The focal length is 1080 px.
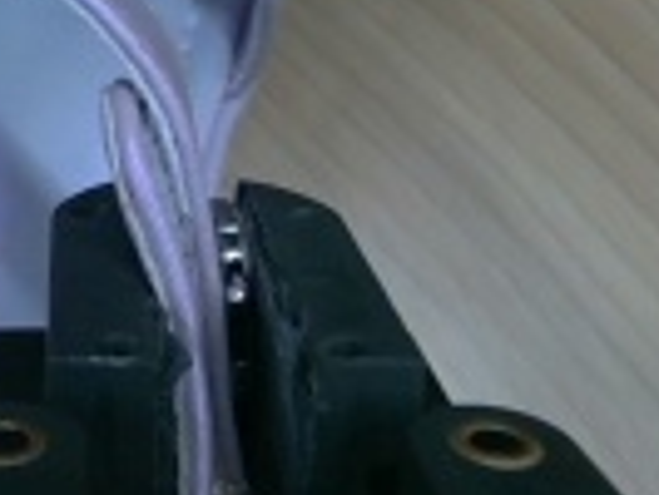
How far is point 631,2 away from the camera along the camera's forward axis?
7.43 inches

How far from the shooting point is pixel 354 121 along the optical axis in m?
0.174

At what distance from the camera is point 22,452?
0.069m

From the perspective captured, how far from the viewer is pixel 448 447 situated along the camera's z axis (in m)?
0.072

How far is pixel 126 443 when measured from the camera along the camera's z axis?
0.249 feet

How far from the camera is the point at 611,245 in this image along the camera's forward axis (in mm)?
180

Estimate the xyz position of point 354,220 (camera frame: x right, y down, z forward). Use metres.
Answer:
(0.003, -0.004, 0.171)

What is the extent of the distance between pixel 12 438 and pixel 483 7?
0.132m

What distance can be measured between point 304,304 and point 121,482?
0.062 ft

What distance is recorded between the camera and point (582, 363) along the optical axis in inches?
6.92

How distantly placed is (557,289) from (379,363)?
0.344 ft

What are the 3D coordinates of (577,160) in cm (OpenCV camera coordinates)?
(3.7, -1.4, 18.1)

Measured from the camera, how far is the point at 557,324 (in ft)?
0.577

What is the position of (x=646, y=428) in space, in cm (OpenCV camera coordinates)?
(4.6, 2.7, 17.6)

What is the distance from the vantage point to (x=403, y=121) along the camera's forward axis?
0.175 meters
